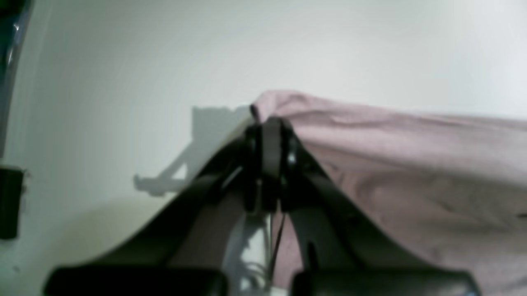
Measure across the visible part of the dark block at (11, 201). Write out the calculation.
Actual size: about 7.8 cm
Edge pixels: (11, 168), (11, 238)
Apparent size = 238 - 168 = 70 px
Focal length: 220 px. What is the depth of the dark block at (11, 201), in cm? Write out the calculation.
Depth = focal length * actual size / apparent size = 220 * 7.8 / 70 = 24.5 cm
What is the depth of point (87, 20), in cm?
28.8
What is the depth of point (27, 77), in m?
0.29
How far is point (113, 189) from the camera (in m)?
0.24
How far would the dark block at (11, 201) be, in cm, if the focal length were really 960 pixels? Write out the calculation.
Depth = focal length * actual size / apparent size = 960 * 7.8 / 70 = 107.0 cm
